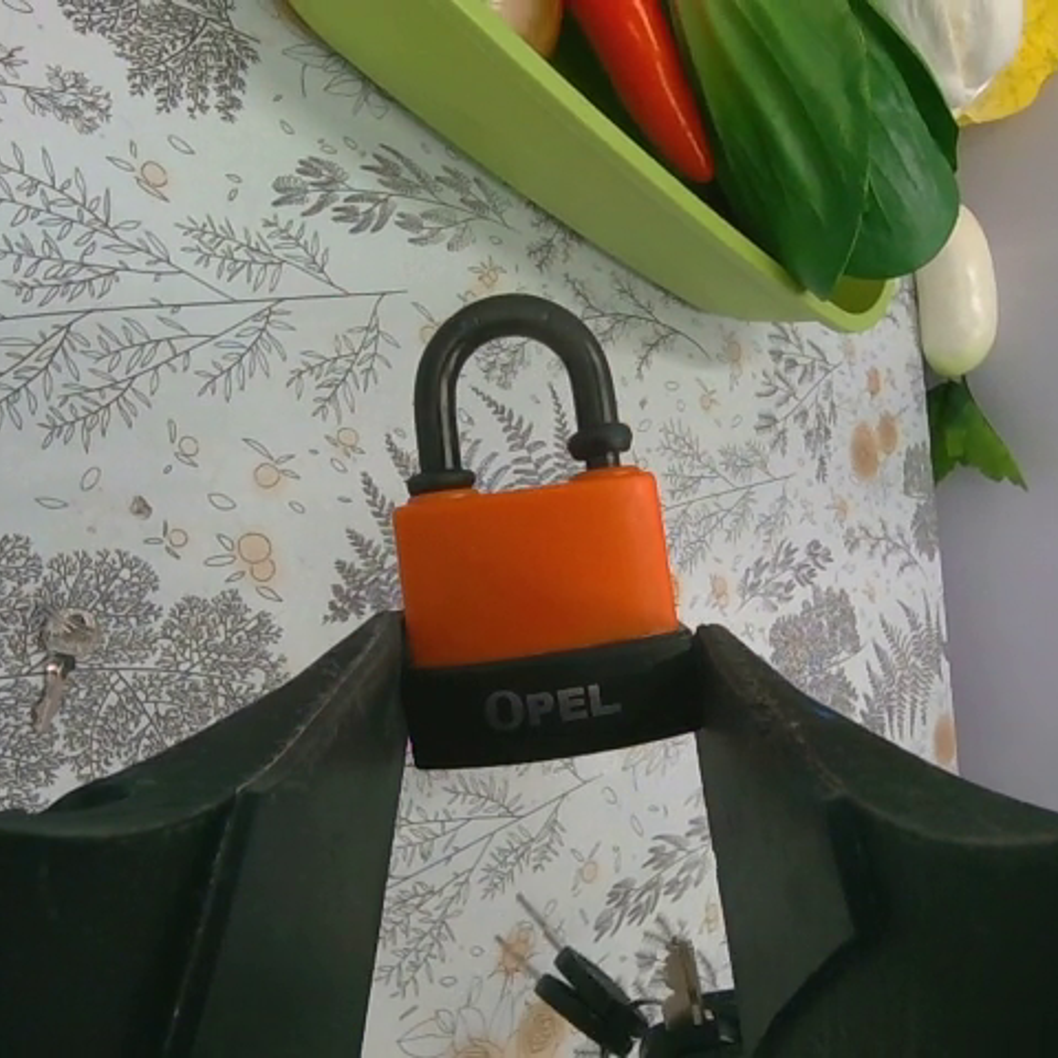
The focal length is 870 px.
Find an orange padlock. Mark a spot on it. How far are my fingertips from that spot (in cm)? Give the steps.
Where the fingertips would meet: at (552, 641), depth ≈ 14.9 cm
Orange padlock: at (536, 589), depth ≈ 13.0 cm
Forward = object depth - fingertip depth = 13.0 - 14.9 = -1.9 cm
Right of the fingertips ≈ -0.2 cm
Down from the fingertips ≈ -1.0 cm
Total distance = √(forward² + right² + down²) = √((-1.9)² + (-0.2)² + (-1.0)²) = 2.2 cm
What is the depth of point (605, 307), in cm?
40.4
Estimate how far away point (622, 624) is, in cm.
13.0
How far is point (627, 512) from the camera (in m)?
0.13
